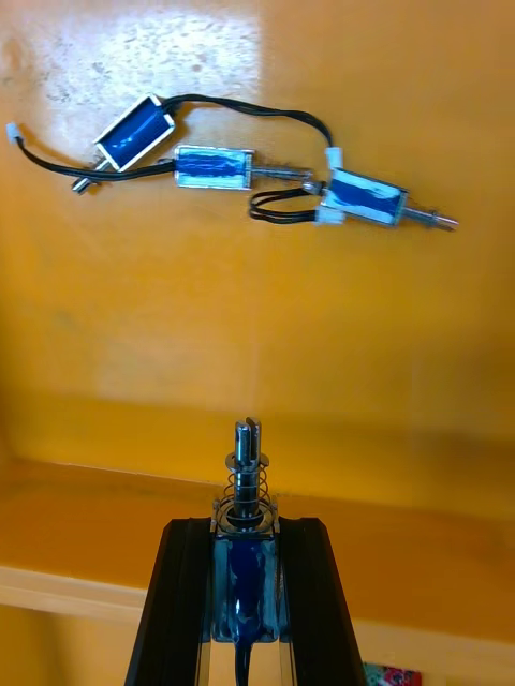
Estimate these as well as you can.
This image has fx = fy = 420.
Quick check: how far is the point at (339,25) from the point at (418,608)?
A) 33 inches
B) 14 inches
C) 10 inches
D) 22 inches
Answer:
C)
I'm trying to figure out how much farther back the point at (88,292) is than the point at (359,94). Any idea? A rough figure will do.
Answer:
2 inches
Please report the distance between the lens and the point at (418,608).
A) 7 inches
B) 5 inches
Answer:
A)
Find the distance between the point at (348,446) and the camera.
A) 9 inches
B) 16 inches
C) 29 inches
Answer:
A)
